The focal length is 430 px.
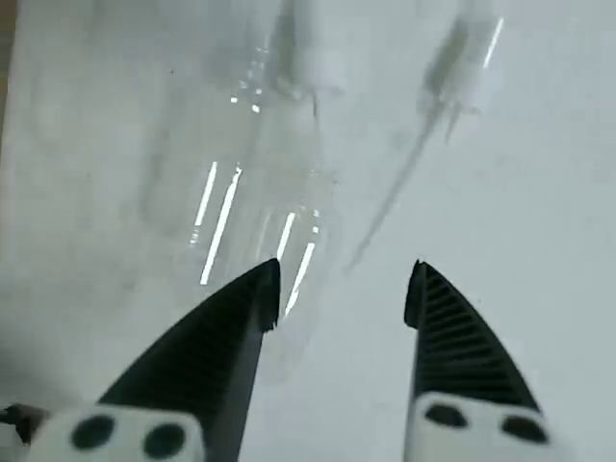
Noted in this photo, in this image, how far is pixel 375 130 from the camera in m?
0.218

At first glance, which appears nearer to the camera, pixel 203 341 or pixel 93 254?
pixel 203 341

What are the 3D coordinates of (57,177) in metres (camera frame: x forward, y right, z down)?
(0.214, -0.128, -0.027)

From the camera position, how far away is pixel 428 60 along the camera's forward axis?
203 mm

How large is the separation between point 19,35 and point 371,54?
16.0cm

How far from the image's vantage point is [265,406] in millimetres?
260

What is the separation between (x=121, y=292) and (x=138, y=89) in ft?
0.346

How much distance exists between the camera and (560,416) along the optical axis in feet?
0.901

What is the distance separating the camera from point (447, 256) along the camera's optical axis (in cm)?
23.8

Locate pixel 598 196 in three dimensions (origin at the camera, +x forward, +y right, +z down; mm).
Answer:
(229, 148, -18)

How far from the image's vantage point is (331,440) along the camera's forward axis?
0.891 feet

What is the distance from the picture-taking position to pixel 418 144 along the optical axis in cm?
21.9

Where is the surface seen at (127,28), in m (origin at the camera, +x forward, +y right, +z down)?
(0.194, -0.084, -0.090)

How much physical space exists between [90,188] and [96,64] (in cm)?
5.9

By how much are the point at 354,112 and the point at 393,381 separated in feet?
0.525

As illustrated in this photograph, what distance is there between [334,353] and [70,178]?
16.9 cm

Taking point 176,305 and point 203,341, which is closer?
point 203,341

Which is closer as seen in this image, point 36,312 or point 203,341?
point 203,341

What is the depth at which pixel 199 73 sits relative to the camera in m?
0.200

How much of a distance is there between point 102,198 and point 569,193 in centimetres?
24.0

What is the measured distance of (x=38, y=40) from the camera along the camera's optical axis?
196 millimetres
